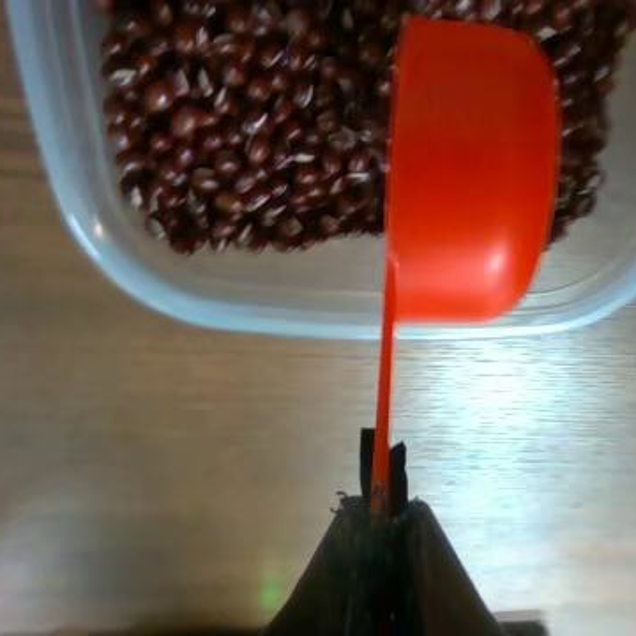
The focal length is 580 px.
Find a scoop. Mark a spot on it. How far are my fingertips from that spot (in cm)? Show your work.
Where the fingertips would meet: at (393, 527), depth ≈ 9.5 cm
Scoop: at (476, 115), depth ≈ 9.8 cm
Ahead = object depth - fingertip depth = 9.8 - 9.5 = 0.3 cm
Right of the fingertips ≈ 1.4 cm
Down from the fingertips ≈ -6.9 cm
Distance = √(ahead² + right² + down²) = √(0.3² + 1.4² + (-6.9)²) = 7.0 cm
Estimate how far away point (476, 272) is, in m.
0.104
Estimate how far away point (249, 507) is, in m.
0.309
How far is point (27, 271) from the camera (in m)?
0.219
